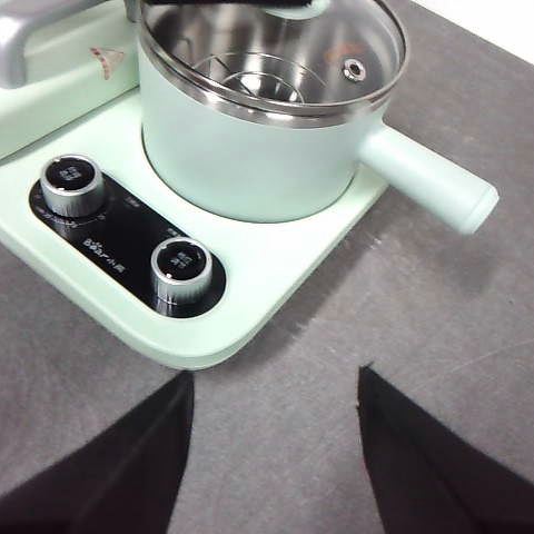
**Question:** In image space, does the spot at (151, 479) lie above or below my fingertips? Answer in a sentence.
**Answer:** In the photo, the spot at (151, 479) is below the fingertips.

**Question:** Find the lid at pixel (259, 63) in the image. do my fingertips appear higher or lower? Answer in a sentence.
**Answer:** The fingertips are lower in the image.

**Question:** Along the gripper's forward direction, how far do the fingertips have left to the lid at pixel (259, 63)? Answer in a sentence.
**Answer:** The along-axis distance from the fingertips to the lid at pixel (259, 63) works out to 0.277 m.

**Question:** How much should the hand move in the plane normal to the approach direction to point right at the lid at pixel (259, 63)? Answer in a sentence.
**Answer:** The alignment correction needed for the lid at pixel (259, 63) in the end effector's frame is 0.011 m left and 0.076 m up.

